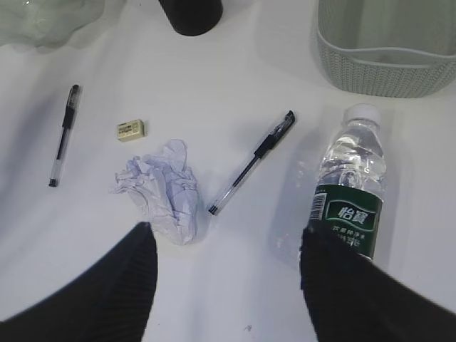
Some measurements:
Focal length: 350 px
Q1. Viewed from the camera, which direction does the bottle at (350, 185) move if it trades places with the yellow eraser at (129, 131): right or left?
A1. Left

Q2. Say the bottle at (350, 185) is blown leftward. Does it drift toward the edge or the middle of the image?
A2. The middle

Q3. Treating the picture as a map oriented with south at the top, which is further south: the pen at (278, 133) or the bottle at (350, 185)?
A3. The pen

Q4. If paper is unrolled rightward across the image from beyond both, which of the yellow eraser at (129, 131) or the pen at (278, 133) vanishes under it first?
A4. The yellow eraser

